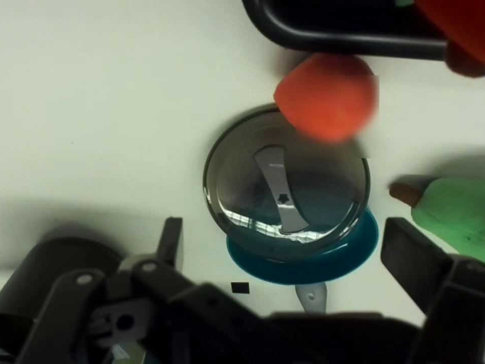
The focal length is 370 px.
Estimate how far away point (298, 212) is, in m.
0.242
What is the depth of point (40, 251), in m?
0.328
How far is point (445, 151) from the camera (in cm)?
25.2
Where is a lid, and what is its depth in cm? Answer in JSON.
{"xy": [287, 182], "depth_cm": 23.6}
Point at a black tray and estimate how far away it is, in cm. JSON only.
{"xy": [347, 27], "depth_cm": 17.5}
